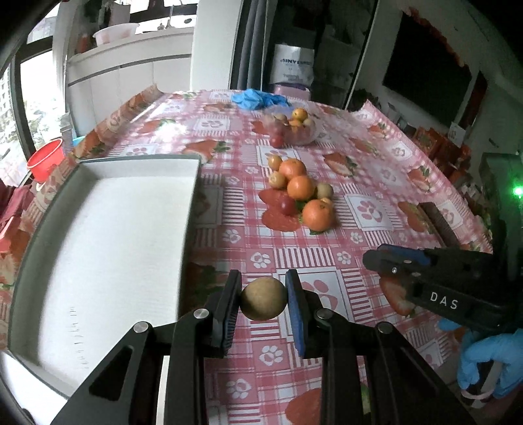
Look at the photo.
quick check: the white tray or the round tan fruit seen at [264, 298] closer to cam?

the round tan fruit

What's the camera depth reading for the brownish round fruit seen at [275, 161]?

11.6 inches

How much distance separates the camera from the orange seen at [300, 188]?

9.7 inches

